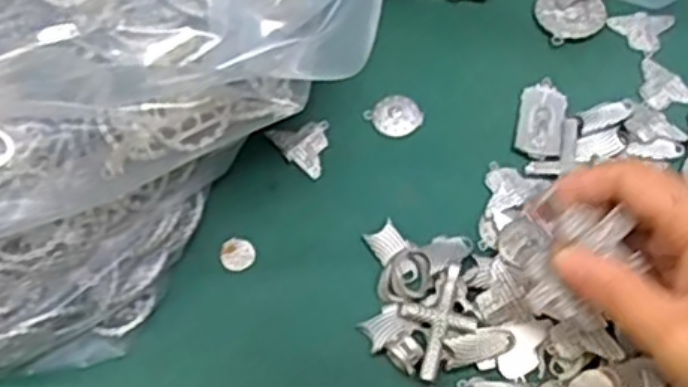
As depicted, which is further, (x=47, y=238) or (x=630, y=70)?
(x=630, y=70)

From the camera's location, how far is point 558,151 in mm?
401

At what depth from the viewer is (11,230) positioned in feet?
1.025

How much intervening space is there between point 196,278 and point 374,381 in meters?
0.094

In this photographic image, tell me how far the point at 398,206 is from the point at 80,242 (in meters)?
0.145

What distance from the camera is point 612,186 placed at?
29.4 cm

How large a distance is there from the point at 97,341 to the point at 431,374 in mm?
145

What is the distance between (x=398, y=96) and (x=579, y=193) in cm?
14.3

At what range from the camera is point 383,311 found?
369 millimetres

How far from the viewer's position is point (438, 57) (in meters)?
0.436

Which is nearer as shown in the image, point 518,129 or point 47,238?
point 47,238

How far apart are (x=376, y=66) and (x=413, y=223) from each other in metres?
0.090

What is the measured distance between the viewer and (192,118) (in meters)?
0.344

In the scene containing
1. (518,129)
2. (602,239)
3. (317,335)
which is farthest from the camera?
(518,129)

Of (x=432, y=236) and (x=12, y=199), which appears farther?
(x=432, y=236)

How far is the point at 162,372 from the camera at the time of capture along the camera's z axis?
368 millimetres

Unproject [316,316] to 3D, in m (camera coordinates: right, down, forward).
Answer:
(-0.012, 0.055, 0.375)

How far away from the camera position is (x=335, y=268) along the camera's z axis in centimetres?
38.4

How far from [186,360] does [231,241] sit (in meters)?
0.058

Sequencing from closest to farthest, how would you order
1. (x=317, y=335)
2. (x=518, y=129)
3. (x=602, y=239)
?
(x=602, y=239), (x=317, y=335), (x=518, y=129)

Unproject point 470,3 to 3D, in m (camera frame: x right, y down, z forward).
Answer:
(0.068, -0.102, 0.447)

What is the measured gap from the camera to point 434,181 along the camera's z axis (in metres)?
0.404

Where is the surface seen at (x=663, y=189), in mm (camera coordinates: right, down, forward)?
(110, -2, 281)
